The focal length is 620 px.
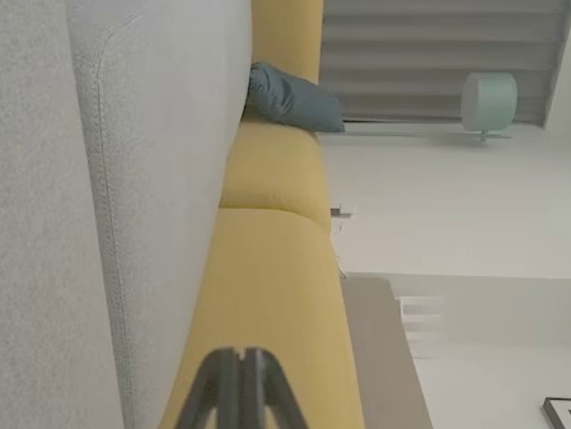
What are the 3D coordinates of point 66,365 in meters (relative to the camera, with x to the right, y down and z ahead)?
(-0.128, 0.088, 0.347)

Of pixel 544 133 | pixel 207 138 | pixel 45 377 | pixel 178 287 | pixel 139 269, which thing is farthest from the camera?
pixel 544 133

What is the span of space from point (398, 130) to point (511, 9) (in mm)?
853

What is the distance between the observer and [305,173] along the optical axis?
2.06 m

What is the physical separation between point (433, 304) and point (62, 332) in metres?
1.95

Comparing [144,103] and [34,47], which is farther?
[144,103]

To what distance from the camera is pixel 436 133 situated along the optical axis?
3685 mm

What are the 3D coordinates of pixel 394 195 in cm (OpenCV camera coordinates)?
(46.5, -7.4, 277.5)

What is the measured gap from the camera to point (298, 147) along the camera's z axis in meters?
2.29

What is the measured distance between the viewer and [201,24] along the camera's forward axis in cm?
118.9

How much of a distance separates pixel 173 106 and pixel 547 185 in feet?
8.31

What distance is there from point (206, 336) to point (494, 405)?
1171 mm

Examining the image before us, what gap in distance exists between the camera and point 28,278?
29.0 centimetres

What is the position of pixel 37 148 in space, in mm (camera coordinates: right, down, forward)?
(-126, -34, 314)

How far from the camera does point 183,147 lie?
90.9 cm

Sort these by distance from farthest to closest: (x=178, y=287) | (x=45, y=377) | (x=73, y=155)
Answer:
1. (x=178, y=287)
2. (x=73, y=155)
3. (x=45, y=377)

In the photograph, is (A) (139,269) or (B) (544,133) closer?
(A) (139,269)

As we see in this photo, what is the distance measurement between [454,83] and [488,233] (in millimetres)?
1569

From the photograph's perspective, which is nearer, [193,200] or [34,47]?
[34,47]

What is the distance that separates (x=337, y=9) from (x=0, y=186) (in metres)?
3.55

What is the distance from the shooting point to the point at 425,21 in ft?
11.99

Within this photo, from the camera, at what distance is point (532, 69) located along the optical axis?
3756 mm

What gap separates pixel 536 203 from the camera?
2.78 metres
